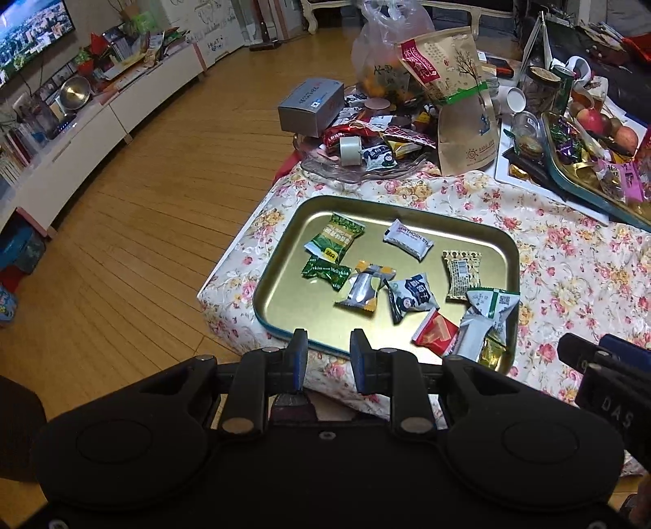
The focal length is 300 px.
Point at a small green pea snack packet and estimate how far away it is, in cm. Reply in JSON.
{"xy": [330, 245], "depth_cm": 39.1}
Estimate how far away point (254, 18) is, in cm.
168.2
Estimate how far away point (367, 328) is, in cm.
33.5
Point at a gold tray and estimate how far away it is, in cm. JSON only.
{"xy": [288, 302], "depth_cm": 36.4}
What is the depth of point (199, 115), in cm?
133.2
